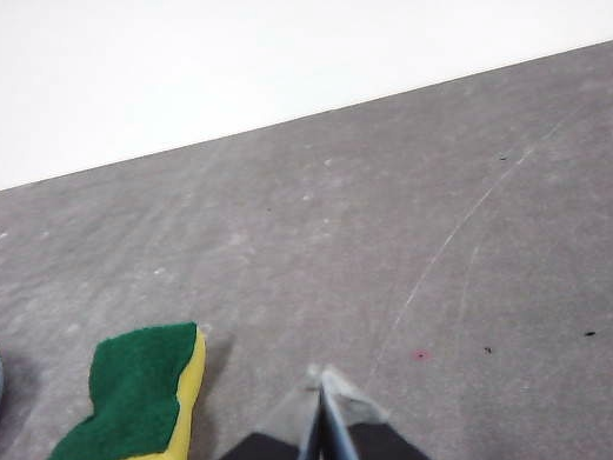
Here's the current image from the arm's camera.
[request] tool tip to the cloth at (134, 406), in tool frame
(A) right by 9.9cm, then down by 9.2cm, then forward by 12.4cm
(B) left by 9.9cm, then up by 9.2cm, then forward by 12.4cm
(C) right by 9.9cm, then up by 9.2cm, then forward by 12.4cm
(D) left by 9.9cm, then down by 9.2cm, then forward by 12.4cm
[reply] (D)
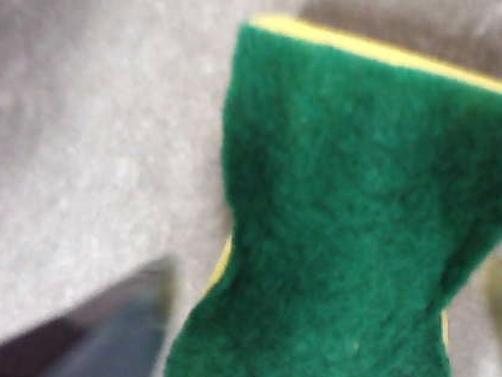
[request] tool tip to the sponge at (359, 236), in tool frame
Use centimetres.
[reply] Right by 0.6cm, then up by 1.8cm, then back by 1.6cm
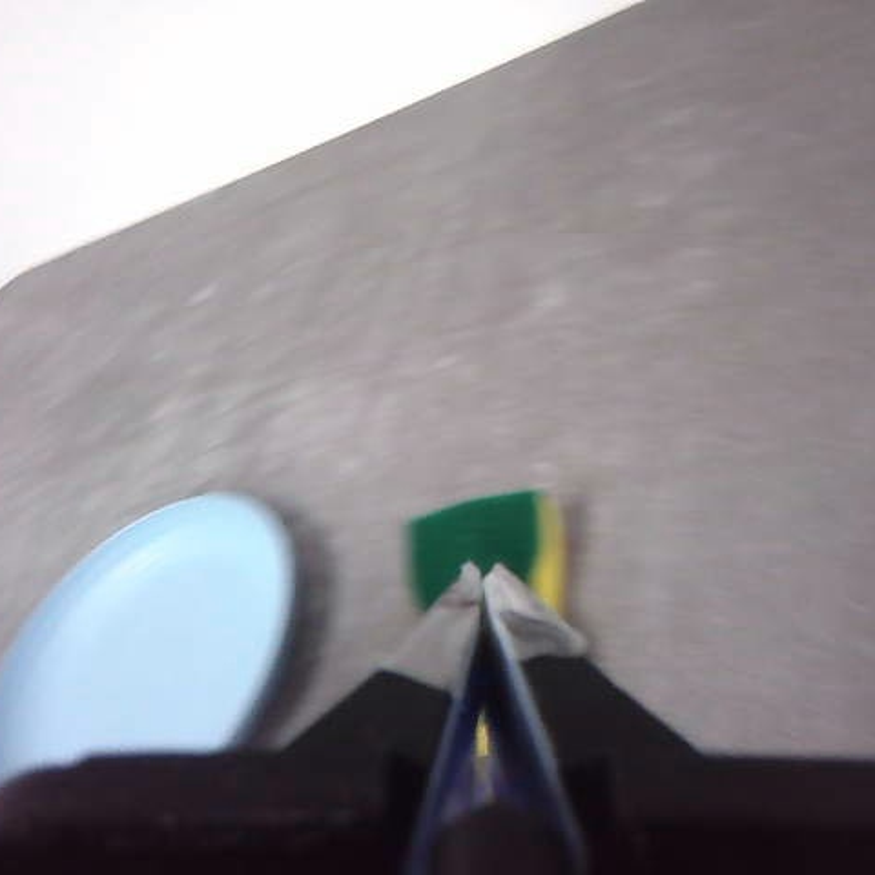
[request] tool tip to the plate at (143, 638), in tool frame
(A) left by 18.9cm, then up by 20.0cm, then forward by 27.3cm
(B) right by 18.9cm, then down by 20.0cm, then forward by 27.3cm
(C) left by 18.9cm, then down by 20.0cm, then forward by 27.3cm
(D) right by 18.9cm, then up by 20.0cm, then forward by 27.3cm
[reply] (C)
